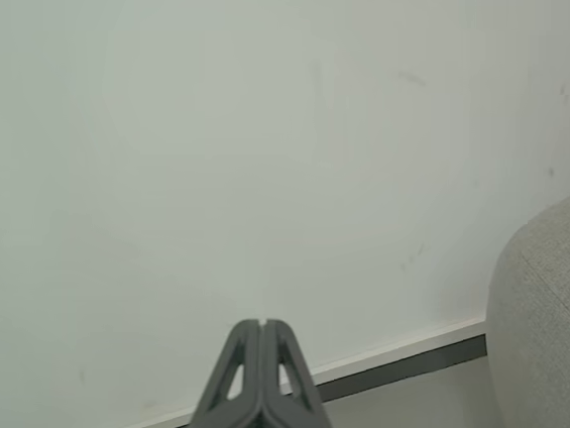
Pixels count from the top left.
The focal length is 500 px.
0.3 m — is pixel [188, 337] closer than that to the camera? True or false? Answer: False
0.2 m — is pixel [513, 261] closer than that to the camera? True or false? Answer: False
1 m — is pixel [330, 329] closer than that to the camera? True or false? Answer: True
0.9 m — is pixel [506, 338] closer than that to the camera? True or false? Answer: True
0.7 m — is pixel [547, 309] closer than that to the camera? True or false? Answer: True
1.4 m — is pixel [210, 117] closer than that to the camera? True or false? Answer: True
